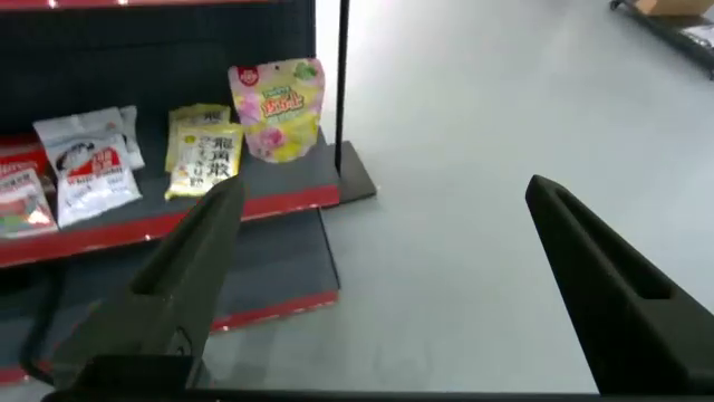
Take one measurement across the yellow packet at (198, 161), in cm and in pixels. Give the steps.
True size ≈ 11.6 cm
Opposite edges: (176, 161), (239, 161)
Size in pixels = 239 − 176 = 63 px
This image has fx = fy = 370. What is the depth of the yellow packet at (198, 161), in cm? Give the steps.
Depth = focal length × true size ÷ size in pixels = 370 × 11.6 ÷ 63 = 68.1 cm
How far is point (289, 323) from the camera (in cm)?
108.4
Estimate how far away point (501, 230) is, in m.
1.390
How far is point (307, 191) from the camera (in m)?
0.740
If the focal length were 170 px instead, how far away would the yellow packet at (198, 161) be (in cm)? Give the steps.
Depth = focal length × true size ÷ size in pixels = 170 × 11.6 ÷ 63 = 31.3 cm
